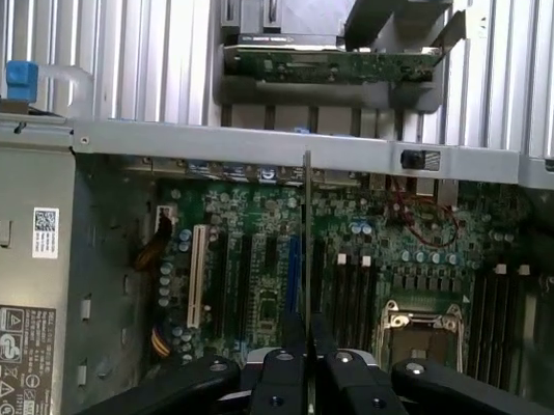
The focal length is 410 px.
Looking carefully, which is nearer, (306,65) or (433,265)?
(306,65)

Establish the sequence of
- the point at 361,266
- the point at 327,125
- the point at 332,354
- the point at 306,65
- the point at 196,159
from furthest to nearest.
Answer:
the point at 327,125 > the point at 361,266 > the point at 306,65 > the point at 196,159 > the point at 332,354

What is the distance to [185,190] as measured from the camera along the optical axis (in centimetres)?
35.2

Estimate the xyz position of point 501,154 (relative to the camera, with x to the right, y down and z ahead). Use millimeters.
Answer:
(113, -27, 205)

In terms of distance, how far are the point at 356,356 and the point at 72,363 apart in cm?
17.7

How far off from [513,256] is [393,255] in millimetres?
106

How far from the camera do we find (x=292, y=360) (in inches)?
4.26

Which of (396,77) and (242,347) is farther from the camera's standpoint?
(242,347)

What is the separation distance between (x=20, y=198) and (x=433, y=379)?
203 mm

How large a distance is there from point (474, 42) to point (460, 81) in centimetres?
4.0

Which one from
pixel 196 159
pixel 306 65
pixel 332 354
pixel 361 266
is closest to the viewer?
pixel 332 354

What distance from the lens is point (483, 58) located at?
37.8cm

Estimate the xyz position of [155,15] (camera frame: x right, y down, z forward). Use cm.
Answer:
(-11.1, -17.5, 36.7)

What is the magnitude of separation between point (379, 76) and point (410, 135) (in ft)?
0.240

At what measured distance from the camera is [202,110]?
368mm

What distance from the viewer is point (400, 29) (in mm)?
366

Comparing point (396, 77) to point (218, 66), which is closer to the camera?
point (396, 77)

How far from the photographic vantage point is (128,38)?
366 mm

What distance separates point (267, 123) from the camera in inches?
14.60

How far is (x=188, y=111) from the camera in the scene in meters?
0.368

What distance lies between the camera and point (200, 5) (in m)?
0.368

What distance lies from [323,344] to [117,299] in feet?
0.674

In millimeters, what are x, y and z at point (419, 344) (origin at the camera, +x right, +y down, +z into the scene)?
(125, 121, 359)
